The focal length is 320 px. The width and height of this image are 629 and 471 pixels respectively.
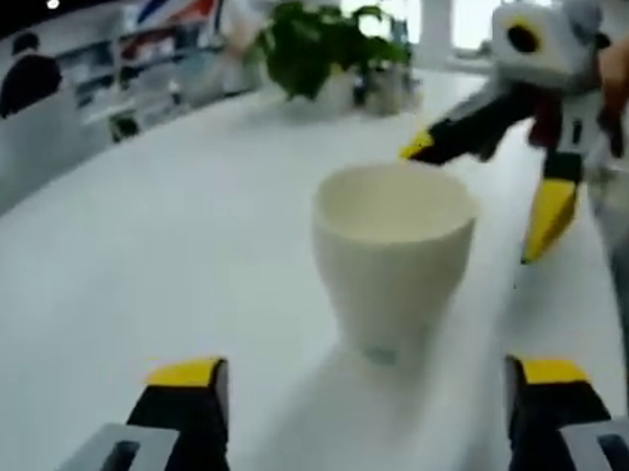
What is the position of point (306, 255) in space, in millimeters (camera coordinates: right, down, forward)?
(-7, 18, 287)

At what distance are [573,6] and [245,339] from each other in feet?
1.061

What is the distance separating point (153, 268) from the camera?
29.7cm

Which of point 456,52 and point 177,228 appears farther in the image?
point 456,52

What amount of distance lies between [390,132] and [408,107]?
201 millimetres

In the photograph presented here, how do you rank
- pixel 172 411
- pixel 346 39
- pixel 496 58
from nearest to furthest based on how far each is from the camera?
pixel 172 411
pixel 496 58
pixel 346 39

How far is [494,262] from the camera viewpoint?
244mm

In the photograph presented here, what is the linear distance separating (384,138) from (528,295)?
1.330 ft

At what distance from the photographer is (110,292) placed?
0.271 metres

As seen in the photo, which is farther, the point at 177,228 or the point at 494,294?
the point at 177,228

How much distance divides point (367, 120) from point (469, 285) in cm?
52.3

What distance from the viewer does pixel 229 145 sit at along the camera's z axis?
60.9 centimetres

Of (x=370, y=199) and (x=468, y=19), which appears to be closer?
(x=370, y=199)

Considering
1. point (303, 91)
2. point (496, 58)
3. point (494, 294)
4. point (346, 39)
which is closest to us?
point (496, 58)

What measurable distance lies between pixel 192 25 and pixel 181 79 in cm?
290.0

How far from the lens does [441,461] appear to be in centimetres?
12.5

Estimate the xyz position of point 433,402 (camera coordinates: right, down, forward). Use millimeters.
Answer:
(66, 98, 156)

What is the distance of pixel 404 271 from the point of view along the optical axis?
118mm

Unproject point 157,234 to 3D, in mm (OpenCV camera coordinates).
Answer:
(-192, 0, 352)

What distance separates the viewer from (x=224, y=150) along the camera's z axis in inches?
23.27

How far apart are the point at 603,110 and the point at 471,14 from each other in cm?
542.1

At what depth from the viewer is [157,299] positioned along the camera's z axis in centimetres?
25.8

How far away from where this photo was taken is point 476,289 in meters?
0.223
